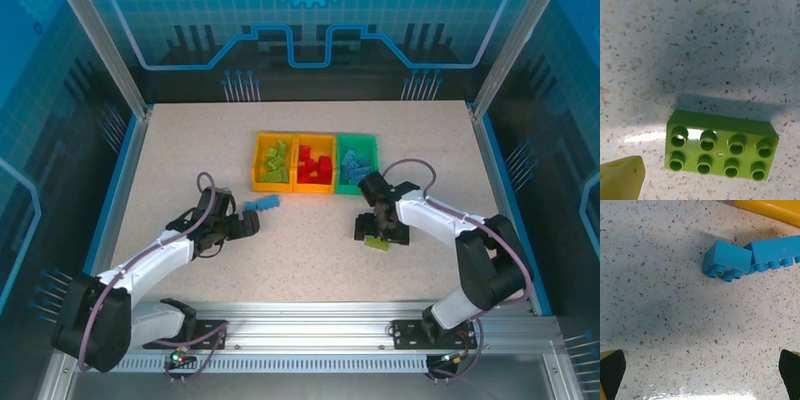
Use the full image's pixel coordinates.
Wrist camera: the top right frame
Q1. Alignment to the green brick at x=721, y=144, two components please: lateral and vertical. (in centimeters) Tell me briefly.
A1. Translate 0.0 cm left and 0.5 cm up.

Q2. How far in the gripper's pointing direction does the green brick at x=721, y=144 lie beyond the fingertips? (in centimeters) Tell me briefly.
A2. Estimated 1.0 cm.

